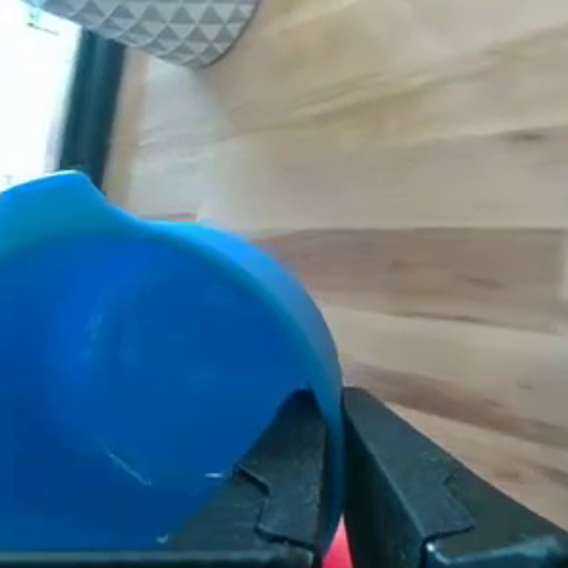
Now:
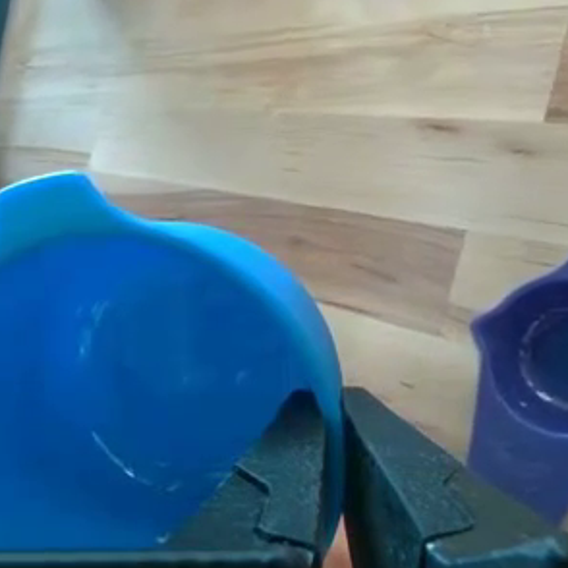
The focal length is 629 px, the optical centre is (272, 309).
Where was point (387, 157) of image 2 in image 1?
[479, 172]
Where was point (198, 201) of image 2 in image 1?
[299, 241]
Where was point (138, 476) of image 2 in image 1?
moved
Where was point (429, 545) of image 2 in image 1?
on the gripper
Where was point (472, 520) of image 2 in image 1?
on the gripper
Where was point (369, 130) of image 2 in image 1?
[459, 150]
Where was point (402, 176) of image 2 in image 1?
[497, 188]
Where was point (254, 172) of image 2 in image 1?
[351, 207]
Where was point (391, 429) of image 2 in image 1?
on the gripper
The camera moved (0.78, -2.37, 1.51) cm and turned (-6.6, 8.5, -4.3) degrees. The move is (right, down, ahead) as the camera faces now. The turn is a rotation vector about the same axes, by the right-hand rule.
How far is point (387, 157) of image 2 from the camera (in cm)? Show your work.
In image 1: (479, 172)
Lens distortion: small
Corrected for the turn = (479, 172) rotated by (6.6, -8.5, 4.3) degrees = (396, 113)
Disparity in y = 113 - 157 = -44 px
Pixels from centre = 113 - 309 = -196 px
Depth = (focal length × move down - pixels from centre × move ahead) / disparity = (629 × (-2.37) - (-196) × 1.51) / (-44) = (-1490.73 - (-295.96)) / (-44) = -1194.77 / (-44) = 27.2 cm
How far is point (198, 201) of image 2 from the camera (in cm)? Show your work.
In image 1: (299, 241)
Lens distortion: small
Corrected for the turn = (299, 241) rotated by (6.6, -8.5, 4.3) degrees = (213, 165)
Disparity in y = 165 - 201 = -36 px
Pixels from centre = 165 - 309 = -144 px
Depth = (focal length × move down - pixels from centre × move ahead) / disparity = (629 × (-2.37) - (-144) × 1.51) / (-36) = (-1490.73 - (-217.44)) / (-36) = -1273.29 / (-36) = 35.4 cm
